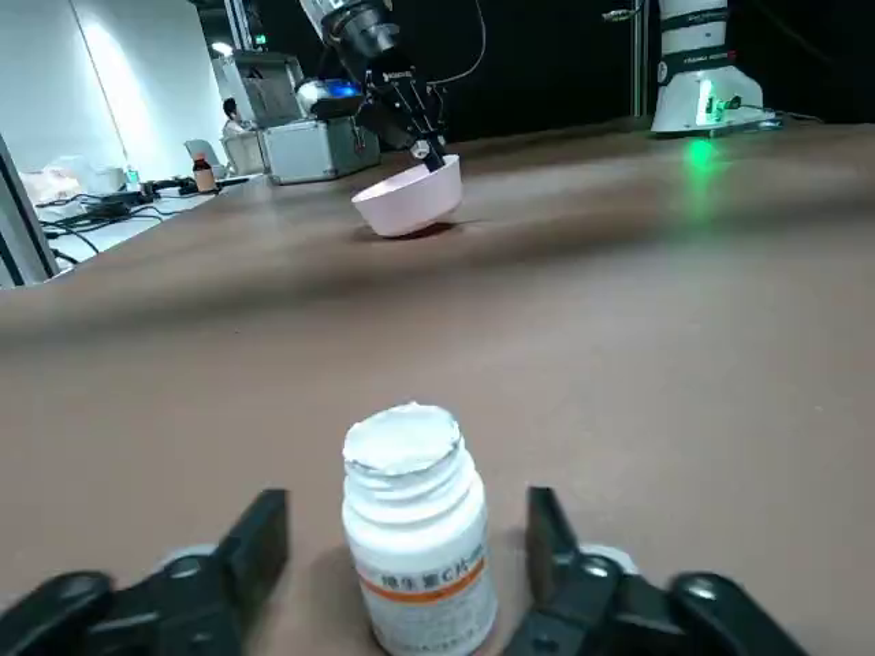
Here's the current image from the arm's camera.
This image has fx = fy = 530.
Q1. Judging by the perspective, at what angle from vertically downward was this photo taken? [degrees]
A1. around 67°

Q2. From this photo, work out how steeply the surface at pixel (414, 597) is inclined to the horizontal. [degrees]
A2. around 89°

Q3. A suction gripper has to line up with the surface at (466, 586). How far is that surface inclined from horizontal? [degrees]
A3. around 86°

